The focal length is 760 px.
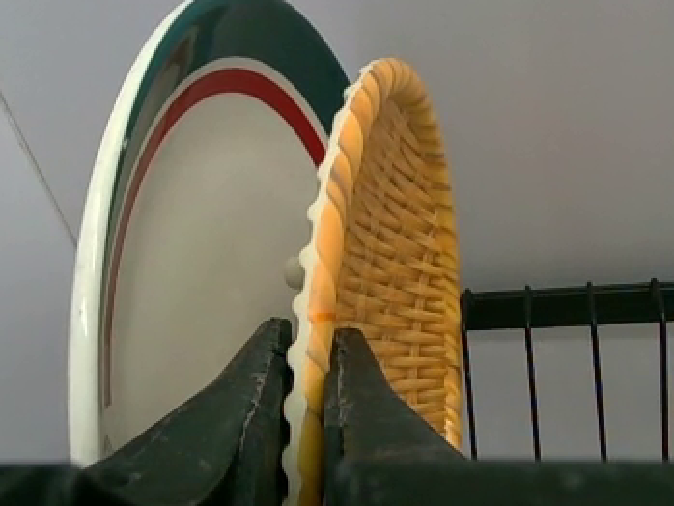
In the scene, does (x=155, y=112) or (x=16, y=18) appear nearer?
(x=155, y=112)

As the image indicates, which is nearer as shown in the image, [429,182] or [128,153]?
[128,153]

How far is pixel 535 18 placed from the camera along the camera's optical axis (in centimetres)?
23.8

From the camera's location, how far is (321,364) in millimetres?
115

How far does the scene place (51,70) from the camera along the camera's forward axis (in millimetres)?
273

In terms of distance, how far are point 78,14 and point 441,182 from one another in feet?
0.46

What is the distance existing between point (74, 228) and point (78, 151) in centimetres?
3.8

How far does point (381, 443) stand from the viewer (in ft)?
0.28

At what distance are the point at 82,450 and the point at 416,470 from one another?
0.10 metres

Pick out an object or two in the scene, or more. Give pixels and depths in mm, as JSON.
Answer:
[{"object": "woven plate", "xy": [394, 232], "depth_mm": 195}, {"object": "striped plate", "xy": [192, 253], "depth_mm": 181}]

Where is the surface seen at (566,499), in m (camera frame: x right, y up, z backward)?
(0.010, -0.011, -0.033)

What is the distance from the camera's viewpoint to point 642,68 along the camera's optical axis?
0.793 feet

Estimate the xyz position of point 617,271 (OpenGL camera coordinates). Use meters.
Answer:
(0.106, -0.007, -0.287)

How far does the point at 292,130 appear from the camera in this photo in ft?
0.73

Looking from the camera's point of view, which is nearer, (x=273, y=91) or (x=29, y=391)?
(x=273, y=91)

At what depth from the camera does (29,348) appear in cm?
29.3

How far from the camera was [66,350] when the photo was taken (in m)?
0.31

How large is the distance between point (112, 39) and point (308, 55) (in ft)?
0.26
